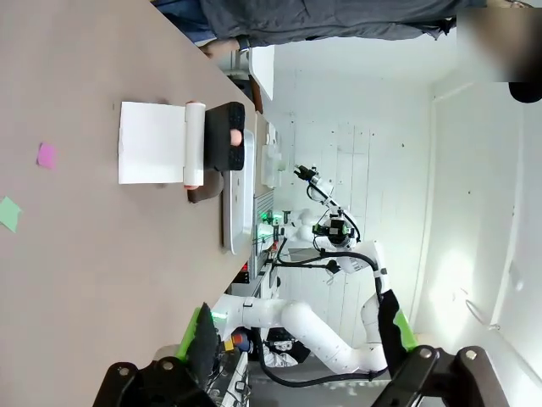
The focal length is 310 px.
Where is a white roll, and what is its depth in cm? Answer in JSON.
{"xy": [195, 114], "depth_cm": 37.6}
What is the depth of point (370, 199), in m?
3.744
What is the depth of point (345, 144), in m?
3.707
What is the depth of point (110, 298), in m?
0.331
